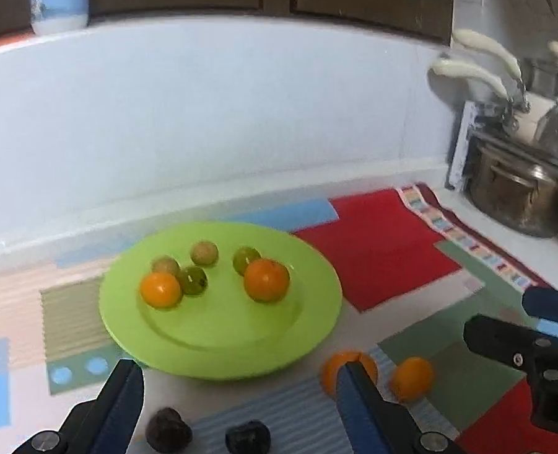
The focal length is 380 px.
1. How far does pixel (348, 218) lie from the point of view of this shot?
~19.3 in.
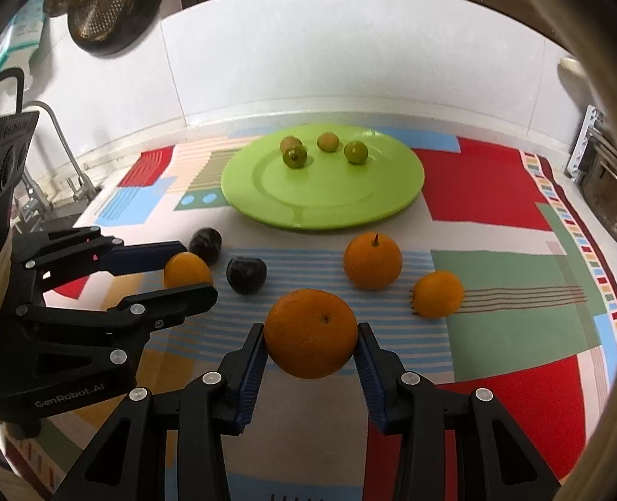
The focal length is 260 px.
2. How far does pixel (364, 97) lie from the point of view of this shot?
~12.4 in.
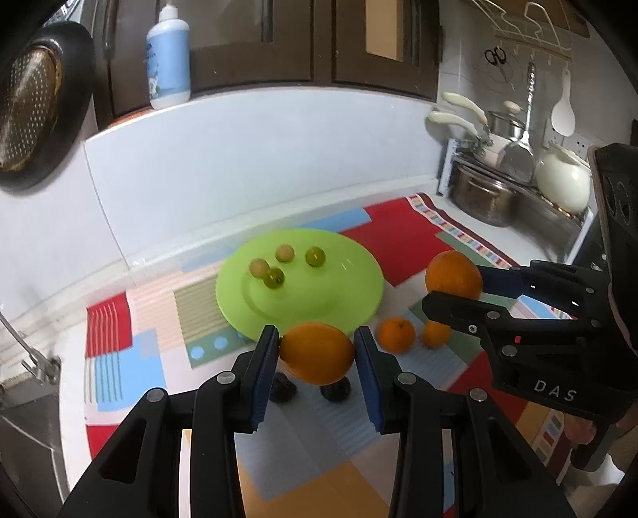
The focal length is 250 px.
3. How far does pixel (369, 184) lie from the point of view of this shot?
~18.3 in.
